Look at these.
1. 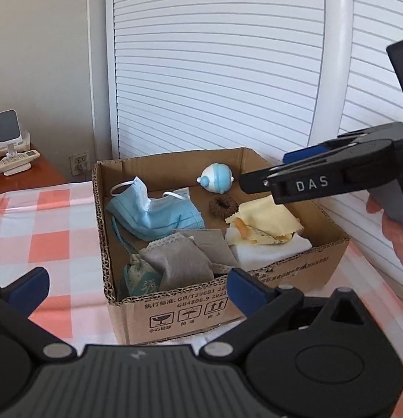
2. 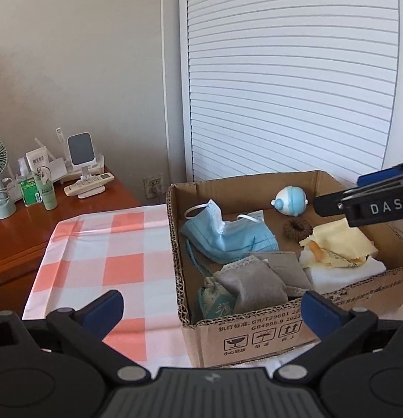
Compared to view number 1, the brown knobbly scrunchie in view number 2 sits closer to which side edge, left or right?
right

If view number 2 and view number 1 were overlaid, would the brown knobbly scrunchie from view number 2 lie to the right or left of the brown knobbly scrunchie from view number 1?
right

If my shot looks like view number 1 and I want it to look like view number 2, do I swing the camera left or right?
left

